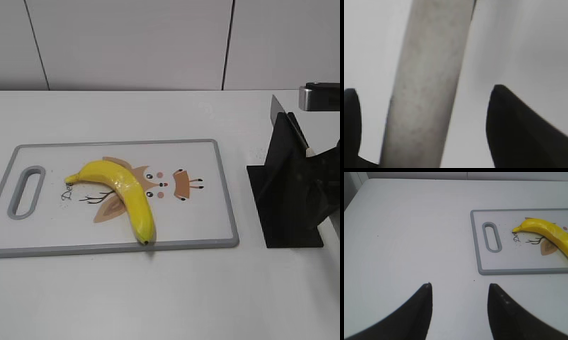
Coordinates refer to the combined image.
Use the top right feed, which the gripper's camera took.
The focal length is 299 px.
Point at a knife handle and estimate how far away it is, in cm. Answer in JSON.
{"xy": [438, 35], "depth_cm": 7.1}
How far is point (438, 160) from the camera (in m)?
0.09
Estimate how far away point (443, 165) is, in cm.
27.0
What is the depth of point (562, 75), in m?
0.22
